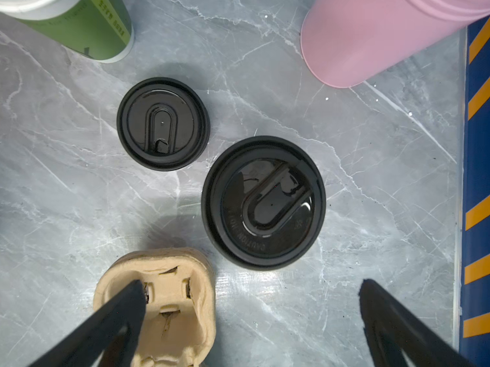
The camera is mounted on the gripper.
Quick check: width of the black lid located at (264, 197)?
1: 3.3in
2: 5.7in
1
